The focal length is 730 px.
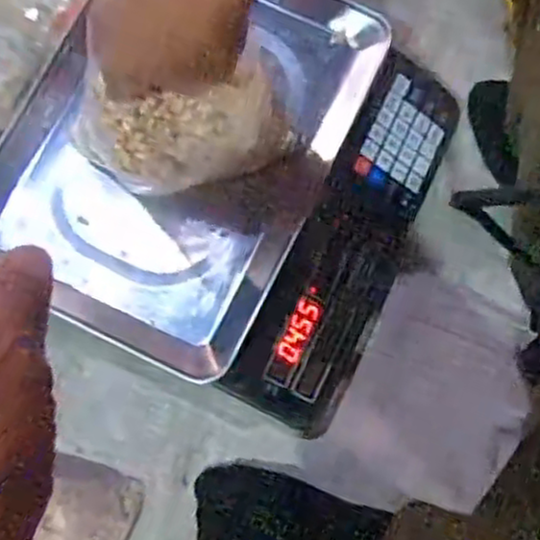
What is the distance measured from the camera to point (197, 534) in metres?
0.631

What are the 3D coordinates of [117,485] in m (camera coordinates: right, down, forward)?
(-0.130, 0.184, 0.629)

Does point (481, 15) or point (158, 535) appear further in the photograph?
point (481, 15)

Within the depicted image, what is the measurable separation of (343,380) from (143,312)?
0.191 meters

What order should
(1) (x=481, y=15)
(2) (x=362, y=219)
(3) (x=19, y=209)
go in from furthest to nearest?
(1) (x=481, y=15) → (2) (x=362, y=219) → (3) (x=19, y=209)

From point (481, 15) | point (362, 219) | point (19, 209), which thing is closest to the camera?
point (19, 209)

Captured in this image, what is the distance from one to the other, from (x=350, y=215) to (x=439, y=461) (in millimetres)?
226

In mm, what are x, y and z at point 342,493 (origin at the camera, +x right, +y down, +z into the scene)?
(62, 190, 623)

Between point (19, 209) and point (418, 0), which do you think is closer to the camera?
point (19, 209)

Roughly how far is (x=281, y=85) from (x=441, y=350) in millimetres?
272

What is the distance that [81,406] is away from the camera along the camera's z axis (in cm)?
65.5

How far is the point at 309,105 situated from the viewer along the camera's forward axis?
599mm

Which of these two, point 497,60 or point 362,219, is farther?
point 497,60

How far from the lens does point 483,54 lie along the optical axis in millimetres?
708

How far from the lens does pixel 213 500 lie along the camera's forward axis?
621 mm

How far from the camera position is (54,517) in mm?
573

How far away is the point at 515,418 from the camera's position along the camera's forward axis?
0.640m

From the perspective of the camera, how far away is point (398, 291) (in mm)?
653

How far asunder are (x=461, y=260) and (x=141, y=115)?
31.7 centimetres

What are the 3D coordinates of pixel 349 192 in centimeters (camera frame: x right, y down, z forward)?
(6.8, -6.7, 62.2)

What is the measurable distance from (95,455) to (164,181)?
265 millimetres

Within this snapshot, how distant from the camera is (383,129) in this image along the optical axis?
0.628 meters

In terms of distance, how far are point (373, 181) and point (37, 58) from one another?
320 mm
